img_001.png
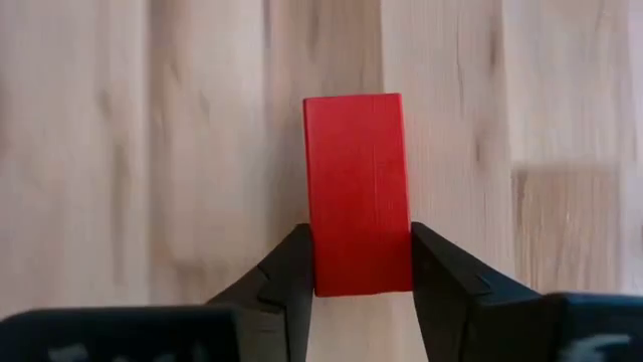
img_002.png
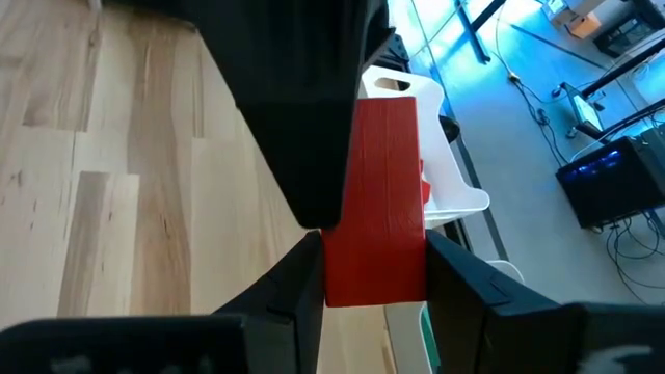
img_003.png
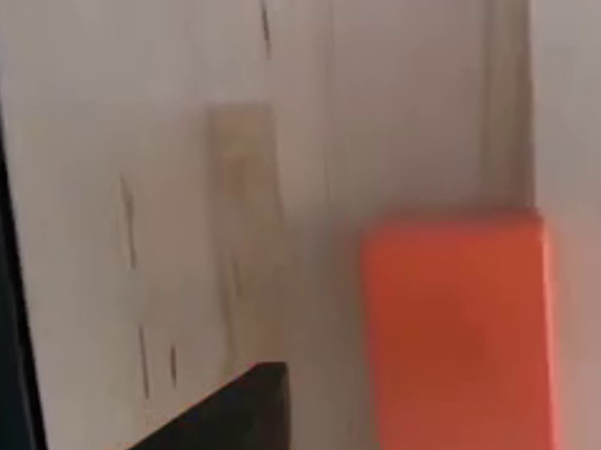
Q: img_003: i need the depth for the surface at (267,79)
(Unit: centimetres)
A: 14.0 centimeters.
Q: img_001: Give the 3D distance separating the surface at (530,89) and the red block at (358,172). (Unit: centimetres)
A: I get 7.4 centimeters.
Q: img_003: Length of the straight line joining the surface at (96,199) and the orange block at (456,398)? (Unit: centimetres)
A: My estimate is 7.2 centimeters.
